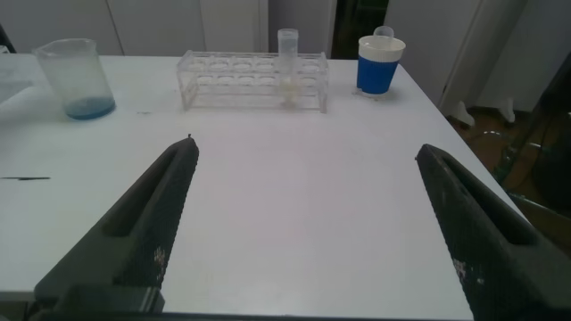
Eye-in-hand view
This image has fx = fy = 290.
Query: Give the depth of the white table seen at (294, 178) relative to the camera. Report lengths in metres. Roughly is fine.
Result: The white table seen at (294, 178) sits about 0.36 m away.
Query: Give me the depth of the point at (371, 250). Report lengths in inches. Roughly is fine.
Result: Somewhere near 11 in.
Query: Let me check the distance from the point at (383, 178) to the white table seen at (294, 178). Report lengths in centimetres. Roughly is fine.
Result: Somewhere around 11 cm.
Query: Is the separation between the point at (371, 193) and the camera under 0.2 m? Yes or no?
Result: No
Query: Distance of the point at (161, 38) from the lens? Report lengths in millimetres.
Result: Estimated at 1343 mm.
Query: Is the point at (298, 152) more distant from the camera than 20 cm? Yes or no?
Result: Yes
